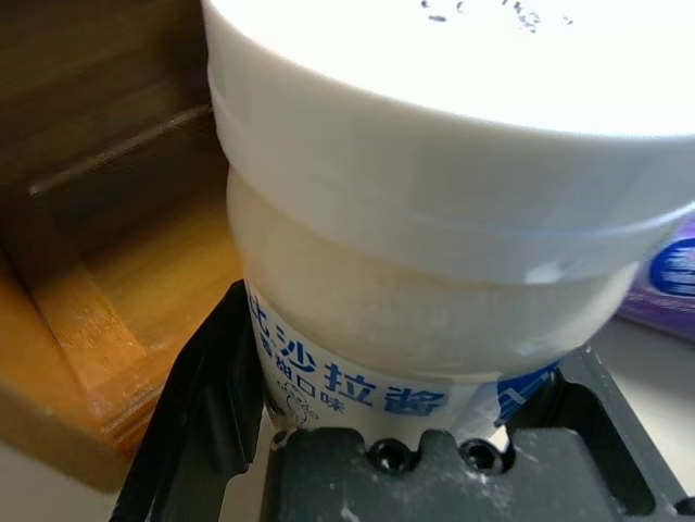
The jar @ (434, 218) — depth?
That's 46 millimetres.

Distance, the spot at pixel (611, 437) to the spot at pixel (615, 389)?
Roughly 7 millimetres.

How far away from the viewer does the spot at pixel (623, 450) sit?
62 millimetres.

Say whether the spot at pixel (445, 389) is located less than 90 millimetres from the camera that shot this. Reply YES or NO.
YES.

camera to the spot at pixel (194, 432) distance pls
Maybe 64 millimetres.

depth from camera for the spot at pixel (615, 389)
67 millimetres.

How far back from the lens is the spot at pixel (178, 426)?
Roughly 63 millimetres from the viewpoint.

